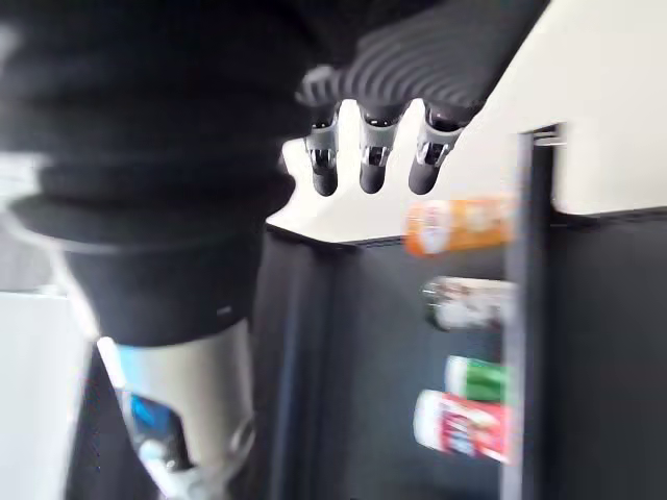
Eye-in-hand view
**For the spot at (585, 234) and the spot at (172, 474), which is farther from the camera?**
spot at (585, 234)

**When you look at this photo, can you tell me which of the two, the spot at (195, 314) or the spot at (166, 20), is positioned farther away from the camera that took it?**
spot at (195, 314)

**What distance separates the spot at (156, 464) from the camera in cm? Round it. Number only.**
8

